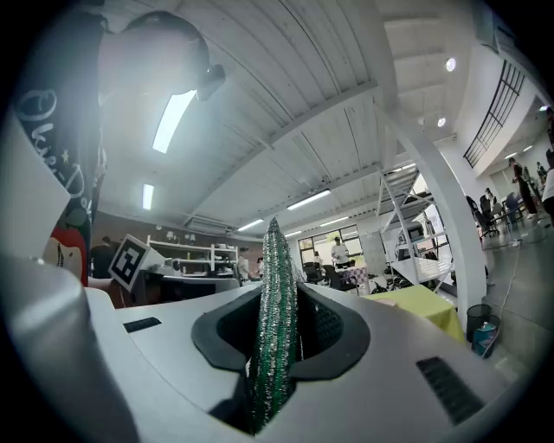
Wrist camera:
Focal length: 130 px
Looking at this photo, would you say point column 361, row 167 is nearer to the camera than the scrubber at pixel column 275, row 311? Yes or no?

No

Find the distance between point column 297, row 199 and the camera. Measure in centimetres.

Depth: 383.7 cm.

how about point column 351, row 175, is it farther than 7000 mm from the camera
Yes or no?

No

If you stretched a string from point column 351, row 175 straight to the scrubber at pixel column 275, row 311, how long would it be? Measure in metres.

approx 3.544 m

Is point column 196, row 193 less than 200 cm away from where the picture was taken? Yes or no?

No

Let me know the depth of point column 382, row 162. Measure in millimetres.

About 2488 mm.

